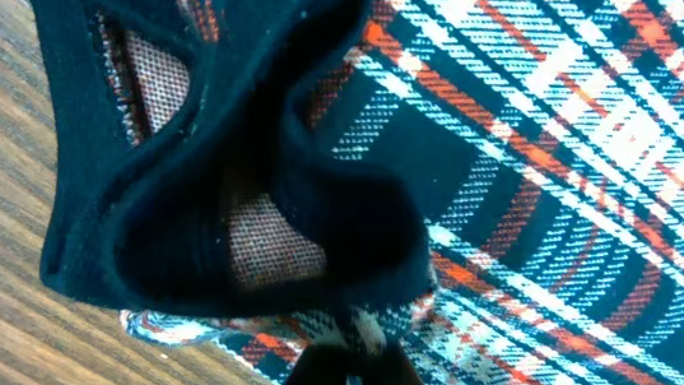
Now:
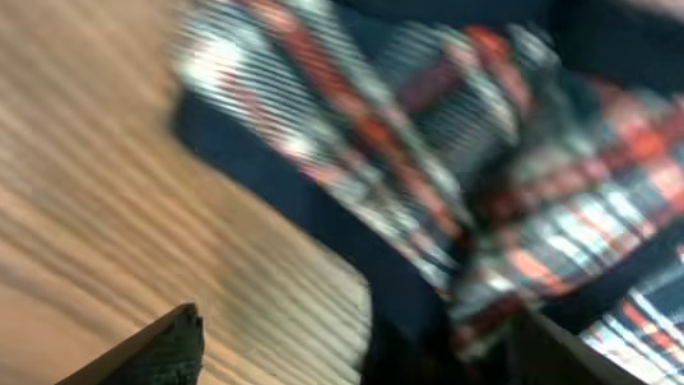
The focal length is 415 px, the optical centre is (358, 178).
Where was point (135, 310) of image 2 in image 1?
out of view
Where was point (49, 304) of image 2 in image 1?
out of view
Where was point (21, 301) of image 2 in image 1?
out of view
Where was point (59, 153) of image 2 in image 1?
out of view
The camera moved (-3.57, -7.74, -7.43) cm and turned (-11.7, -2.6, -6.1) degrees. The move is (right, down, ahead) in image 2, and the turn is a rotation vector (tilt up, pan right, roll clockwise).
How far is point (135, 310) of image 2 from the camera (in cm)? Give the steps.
Match in image 1: out of view, so can't triangulate
Depth: about 16.1 cm
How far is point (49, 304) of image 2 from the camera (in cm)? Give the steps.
Match in image 1: out of view, so can't triangulate
Depth: about 15.6 cm
